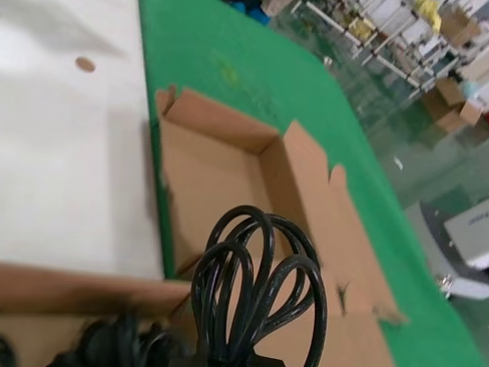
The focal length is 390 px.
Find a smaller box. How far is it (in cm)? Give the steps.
Position in the image: (446, 103)
Opposite edges: (432, 88), (466, 124)
Size in pixels = √((466 - 432)² + (124 - 88)²) = 50 px
Physical size ≈ 60.0 cm
Depth = focal length × physical size / size in pixels = 390 × 60.0 / 50 = 468.0 cm
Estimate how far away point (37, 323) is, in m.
0.304
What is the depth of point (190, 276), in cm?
38.8
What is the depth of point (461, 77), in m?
4.755
